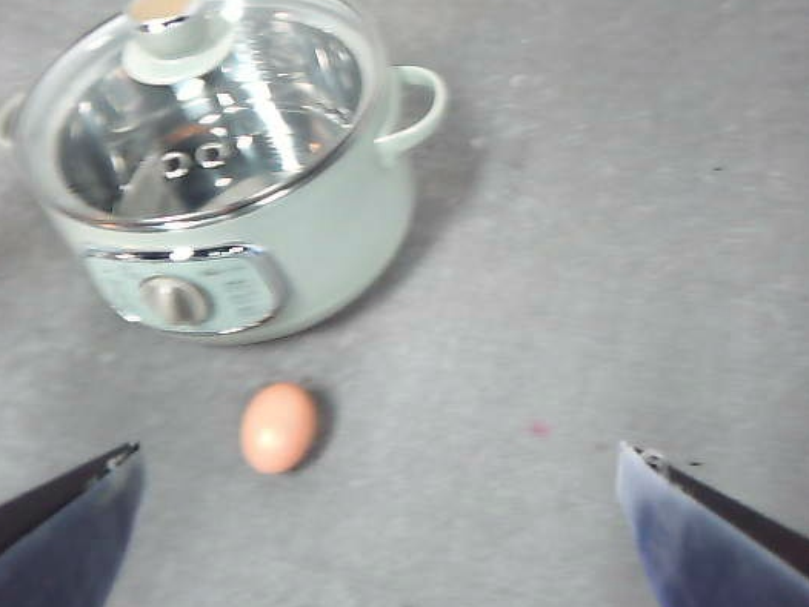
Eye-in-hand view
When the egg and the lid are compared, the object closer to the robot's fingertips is the egg.
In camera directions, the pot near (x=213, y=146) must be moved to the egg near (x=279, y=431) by 6.9 cm to the right, 19.9 cm down and 11.4 cm back.
